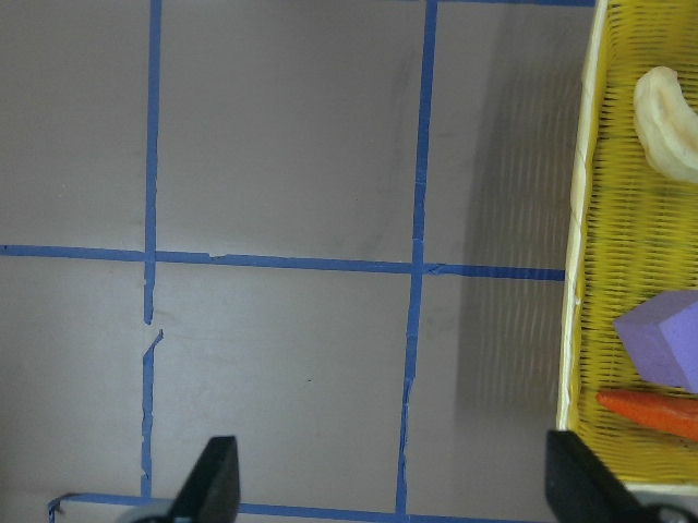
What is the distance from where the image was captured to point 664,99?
0.392 metres

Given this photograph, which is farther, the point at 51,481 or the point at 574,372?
the point at 51,481

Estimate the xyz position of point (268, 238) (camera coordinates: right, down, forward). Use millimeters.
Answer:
(-73, -23, 455)

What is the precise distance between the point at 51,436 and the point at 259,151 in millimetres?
334

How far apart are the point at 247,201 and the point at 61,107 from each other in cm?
18.7

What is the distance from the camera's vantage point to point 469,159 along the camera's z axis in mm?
442

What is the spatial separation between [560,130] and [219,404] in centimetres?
39.1

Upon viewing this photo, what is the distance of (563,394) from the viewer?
0.380 meters

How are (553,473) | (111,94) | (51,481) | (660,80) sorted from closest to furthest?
(553,473)
(660,80)
(111,94)
(51,481)

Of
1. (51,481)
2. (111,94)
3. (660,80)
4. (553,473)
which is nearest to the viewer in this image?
(553,473)

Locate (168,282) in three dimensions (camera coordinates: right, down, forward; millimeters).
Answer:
(-166, 18, 462)

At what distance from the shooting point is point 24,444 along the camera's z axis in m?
0.481

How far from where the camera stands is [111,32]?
1.460ft

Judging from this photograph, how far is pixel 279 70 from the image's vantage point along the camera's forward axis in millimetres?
442

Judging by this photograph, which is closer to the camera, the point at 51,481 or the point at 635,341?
the point at 635,341

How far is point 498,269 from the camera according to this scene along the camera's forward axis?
0.449 m

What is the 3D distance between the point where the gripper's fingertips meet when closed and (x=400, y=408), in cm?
31.3

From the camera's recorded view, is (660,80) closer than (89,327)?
Yes

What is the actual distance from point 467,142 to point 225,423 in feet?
1.104

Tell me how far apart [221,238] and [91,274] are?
12.7 cm

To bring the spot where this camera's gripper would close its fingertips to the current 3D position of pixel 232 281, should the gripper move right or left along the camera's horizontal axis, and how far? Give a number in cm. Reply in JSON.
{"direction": "left", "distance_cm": 11.9}

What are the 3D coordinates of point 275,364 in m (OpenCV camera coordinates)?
(-0.069, 0.093, 0.464)

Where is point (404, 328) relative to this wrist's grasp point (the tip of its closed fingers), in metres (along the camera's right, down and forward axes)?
(0.036, 0.001, 0.296)

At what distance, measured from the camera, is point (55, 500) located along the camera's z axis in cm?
48.5

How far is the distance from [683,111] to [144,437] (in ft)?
1.774

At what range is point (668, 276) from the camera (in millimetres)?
436

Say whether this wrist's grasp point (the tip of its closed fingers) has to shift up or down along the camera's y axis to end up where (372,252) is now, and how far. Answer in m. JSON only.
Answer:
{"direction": "up", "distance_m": 0.068}
